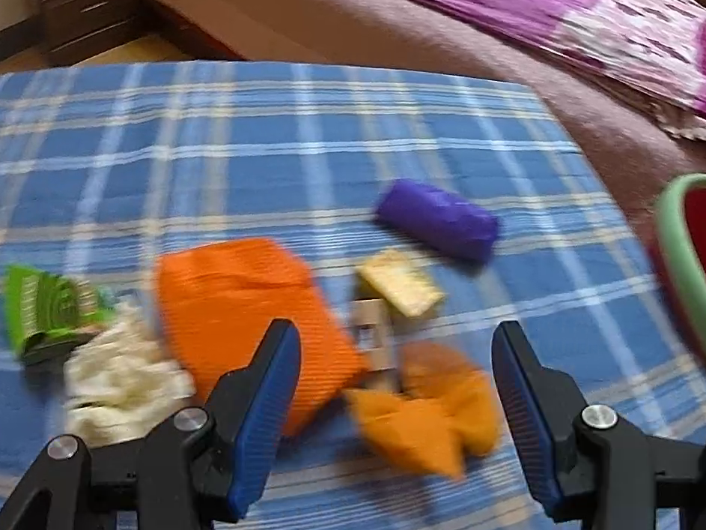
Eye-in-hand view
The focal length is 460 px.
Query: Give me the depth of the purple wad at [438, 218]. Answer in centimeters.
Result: 26.9 centimeters
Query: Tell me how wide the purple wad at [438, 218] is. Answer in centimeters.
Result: 3.3 centimeters
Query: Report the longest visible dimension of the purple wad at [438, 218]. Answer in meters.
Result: 0.071 meters
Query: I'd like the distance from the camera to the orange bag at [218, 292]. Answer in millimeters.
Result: 174 millimeters
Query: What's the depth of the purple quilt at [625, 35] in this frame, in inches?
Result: 28.8 inches
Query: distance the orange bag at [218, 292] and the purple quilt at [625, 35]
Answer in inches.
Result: 32.3 inches
